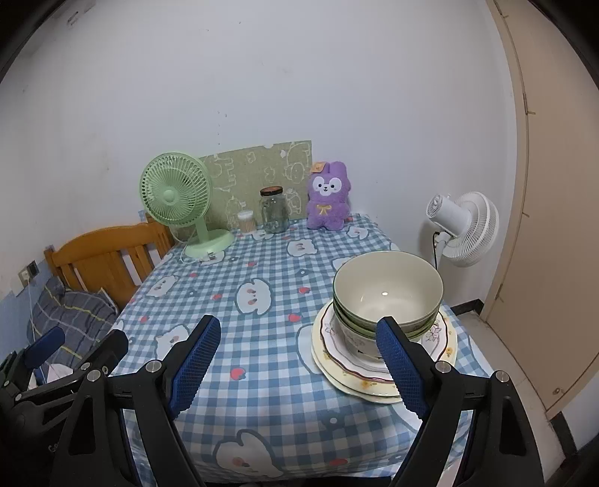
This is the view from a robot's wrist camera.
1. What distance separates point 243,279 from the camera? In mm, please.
528
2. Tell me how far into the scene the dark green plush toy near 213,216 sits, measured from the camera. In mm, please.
No dark green plush toy in view.
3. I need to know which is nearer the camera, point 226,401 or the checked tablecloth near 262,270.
point 226,401
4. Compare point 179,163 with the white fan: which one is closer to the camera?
point 179,163
